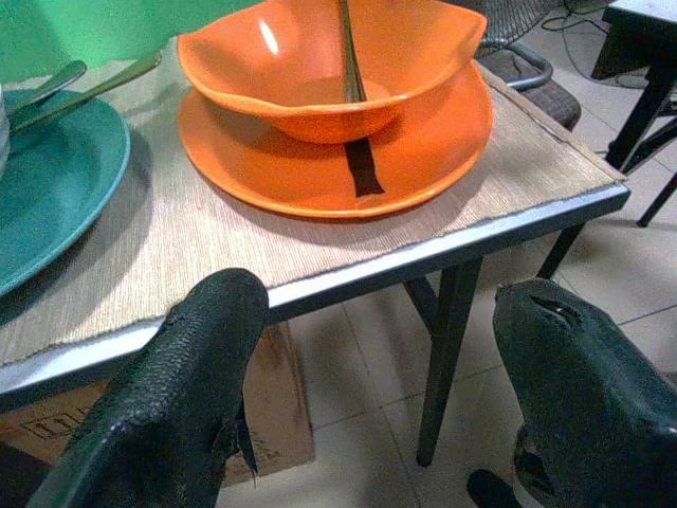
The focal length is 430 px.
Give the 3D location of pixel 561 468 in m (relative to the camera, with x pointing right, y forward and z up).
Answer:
(0.037, 0.072, -0.036)

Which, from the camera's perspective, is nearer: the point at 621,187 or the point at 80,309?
the point at 80,309

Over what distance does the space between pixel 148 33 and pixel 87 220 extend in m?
0.272

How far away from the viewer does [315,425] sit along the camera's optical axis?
81.0 cm

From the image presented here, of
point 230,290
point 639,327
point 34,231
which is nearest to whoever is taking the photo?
point 230,290

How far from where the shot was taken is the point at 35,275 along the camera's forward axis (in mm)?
231

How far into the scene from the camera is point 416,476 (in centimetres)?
76.3

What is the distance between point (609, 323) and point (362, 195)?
18.1 centimetres

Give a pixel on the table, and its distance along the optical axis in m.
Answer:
(349,249), 0.232 m

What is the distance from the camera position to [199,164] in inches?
10.52

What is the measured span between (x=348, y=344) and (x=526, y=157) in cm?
66.4

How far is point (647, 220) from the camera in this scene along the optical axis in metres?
1.034

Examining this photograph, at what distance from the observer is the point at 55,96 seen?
0.992 feet

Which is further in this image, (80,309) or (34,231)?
(34,231)

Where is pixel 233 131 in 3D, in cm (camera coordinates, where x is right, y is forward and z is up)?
(-7.4, 29.4, 8.4)

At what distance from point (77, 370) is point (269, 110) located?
15.4 centimetres

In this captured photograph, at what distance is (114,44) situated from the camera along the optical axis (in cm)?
39.2

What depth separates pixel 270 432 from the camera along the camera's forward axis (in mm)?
687
